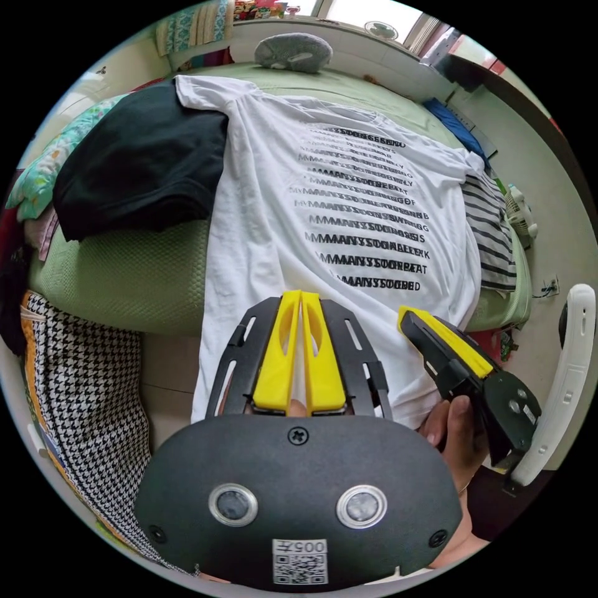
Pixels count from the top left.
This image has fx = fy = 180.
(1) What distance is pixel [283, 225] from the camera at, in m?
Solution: Depth: 0.25 m.
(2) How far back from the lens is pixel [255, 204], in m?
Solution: Close to 0.24 m.
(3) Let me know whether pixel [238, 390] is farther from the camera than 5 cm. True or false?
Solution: true
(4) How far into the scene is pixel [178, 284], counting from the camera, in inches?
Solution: Pixel [178, 284] sits about 10 in away.
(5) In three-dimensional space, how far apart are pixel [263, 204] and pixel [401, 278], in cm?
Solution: Looks like 26 cm.
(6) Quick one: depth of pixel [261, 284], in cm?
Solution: Its depth is about 24 cm.
